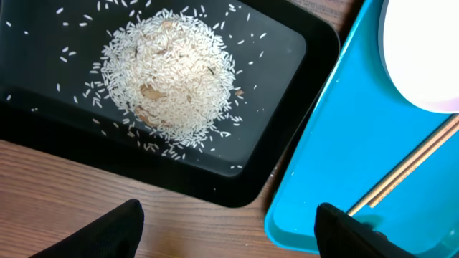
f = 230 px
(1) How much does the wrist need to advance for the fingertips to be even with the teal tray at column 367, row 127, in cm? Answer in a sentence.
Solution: Along where the gripper points, the separation between its tips and the teal tray at column 367, row 127 is 16.1cm.
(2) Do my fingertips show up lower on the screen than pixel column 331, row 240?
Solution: No.
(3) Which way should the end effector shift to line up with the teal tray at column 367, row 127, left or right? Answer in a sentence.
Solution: To bring the tool in line with the teal tray at column 367, row 127, nudge it right.
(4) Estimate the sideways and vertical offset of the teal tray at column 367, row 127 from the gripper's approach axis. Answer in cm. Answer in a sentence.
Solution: The sideways and vertical offset from the gripper's axis to the teal tray at column 367, row 127 is 15.3cm right and 3.9cm down.
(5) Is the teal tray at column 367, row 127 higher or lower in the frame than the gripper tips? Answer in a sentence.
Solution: The teal tray at column 367, row 127 is higher in the frame.
